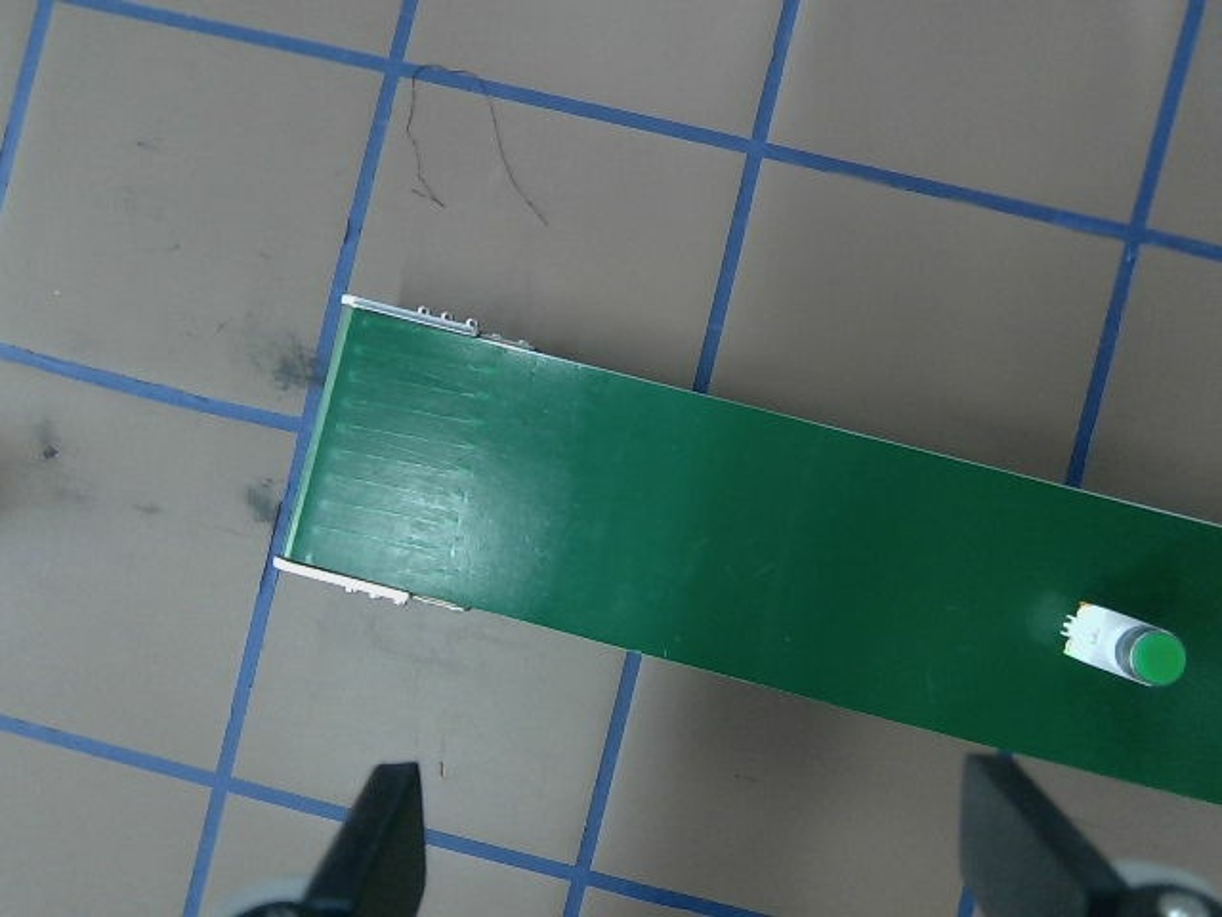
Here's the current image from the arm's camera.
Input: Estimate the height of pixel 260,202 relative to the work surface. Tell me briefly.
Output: It's 0.0 inches up.
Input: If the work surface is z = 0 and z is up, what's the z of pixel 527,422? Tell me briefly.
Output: It's 2.8 inches up.
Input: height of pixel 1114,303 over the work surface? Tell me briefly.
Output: It's 0.0 inches up.
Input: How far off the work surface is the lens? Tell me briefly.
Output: It's 22.4 inches up.
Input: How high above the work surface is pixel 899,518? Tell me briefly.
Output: Its height is 2.9 inches.
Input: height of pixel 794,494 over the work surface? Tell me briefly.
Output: Its height is 2.9 inches.
